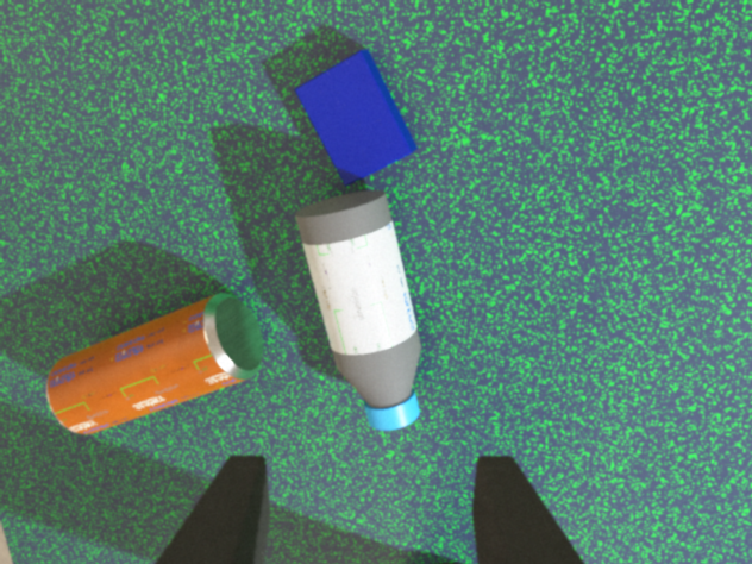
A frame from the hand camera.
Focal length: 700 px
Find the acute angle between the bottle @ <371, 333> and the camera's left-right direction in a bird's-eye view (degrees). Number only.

76

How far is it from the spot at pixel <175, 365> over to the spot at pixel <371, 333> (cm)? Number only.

11.8

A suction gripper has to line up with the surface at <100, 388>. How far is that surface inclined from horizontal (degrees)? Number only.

11

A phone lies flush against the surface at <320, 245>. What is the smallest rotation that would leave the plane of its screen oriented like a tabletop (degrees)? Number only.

18

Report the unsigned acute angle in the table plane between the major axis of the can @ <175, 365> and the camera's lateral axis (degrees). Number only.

26

